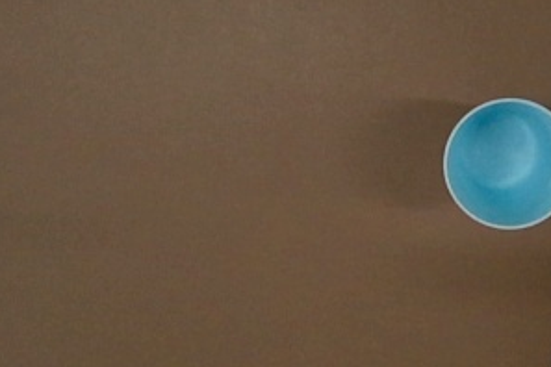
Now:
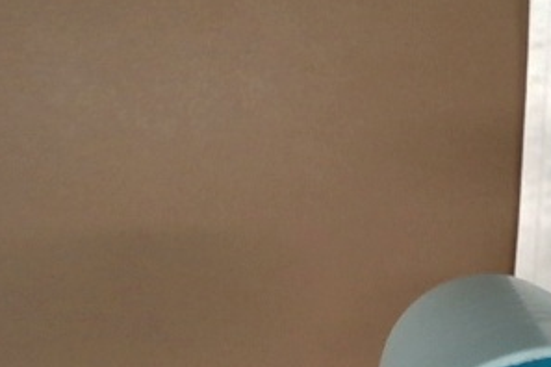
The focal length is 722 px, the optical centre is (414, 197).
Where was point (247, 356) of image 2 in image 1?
[379, 217]
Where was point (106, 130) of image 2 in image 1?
[289, 38]
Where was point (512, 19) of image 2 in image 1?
out of view
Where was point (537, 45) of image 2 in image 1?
out of view
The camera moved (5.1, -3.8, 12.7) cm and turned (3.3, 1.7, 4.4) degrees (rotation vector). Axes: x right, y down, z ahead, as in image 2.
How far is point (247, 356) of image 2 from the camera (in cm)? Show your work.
Same point in image 1: (379, 217)
Lens distortion: small
Corrected for the turn = (379, 217) rotated by (-3.3, -1.7, -4.4) degrees = (361, 262)
Parallax in x = 361 − 247 = 114 px
Pixels from centre = 361 − 414 = -53 px
Depth = (focal length × move right − pixels from centre × move ahead) / parallax = (722 × 5.1 − (-53) × 12.7) / 114 = (3682.2 − (-673.1)) / 114 = 4355.3 / 114 = 38.2 cm
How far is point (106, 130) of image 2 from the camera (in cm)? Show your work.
Same point in image 1: (289, 38)
Lens distortion: small
Corrected for the turn = (289, 38) rotated by (-3.3, -1.7, -4.4) degrees = (258, 91)
Parallax in x = 258 − 106 = 152 px
Pixels from centre = 258 − 414 = -156 px
Depth = (focal length × move right − pixels from centre × move ahead) / parallax = (722 × 5.1 − (-156) × 12.7) / 152 = (3682.2 − (-1981.2)) / 152 = 5663.4 / 152 = 37.3 cm
